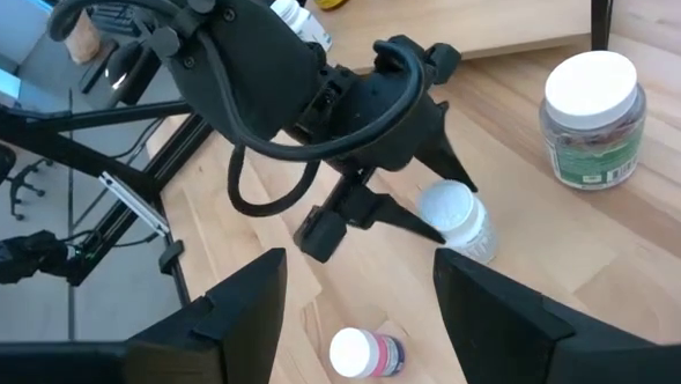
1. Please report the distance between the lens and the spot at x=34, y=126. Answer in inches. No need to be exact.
about 22 in
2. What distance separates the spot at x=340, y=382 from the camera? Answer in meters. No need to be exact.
about 0.38 m
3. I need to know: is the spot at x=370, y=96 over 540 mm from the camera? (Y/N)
N
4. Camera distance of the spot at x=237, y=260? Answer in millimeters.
about 534 mm
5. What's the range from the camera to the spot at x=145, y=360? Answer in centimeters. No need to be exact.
about 4 cm
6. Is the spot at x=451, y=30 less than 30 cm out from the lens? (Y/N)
N
